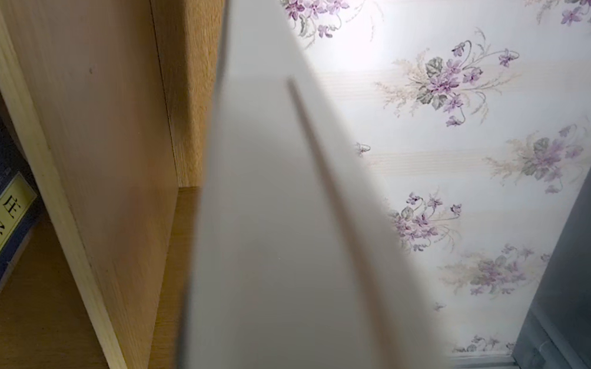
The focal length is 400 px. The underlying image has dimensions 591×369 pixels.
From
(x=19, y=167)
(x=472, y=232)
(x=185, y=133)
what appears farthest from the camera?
(x=472, y=232)

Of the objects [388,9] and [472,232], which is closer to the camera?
[388,9]

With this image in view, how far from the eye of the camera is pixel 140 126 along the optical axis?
31.0 cm

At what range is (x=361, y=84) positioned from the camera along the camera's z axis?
1.752ft

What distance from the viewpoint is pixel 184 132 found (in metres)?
0.436

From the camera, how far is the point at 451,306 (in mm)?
785

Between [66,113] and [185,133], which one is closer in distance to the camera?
[66,113]

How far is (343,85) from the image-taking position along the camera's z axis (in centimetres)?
53.2

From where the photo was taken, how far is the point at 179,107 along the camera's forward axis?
1.377ft

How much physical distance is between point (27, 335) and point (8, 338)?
0.015 m

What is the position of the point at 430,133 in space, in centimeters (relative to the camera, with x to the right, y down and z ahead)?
(18.7, -6.9, 58.8)

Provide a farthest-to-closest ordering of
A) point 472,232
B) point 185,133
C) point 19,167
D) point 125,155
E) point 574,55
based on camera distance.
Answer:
point 472,232
point 574,55
point 185,133
point 19,167
point 125,155

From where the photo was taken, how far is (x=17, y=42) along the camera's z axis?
0.136 meters

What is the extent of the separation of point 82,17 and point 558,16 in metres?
0.551

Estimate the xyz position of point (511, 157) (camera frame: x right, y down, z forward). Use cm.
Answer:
(31.4, -3.9, 62.6)

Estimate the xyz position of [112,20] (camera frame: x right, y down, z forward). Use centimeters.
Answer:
(-12.2, -10.2, 24.7)

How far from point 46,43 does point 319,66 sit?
1.286 feet

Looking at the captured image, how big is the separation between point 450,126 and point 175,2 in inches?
16.08

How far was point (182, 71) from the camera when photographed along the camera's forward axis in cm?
39.8

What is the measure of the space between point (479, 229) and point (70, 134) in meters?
0.661

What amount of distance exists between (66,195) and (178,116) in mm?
263

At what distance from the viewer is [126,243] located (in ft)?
0.859

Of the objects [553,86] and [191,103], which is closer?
[191,103]
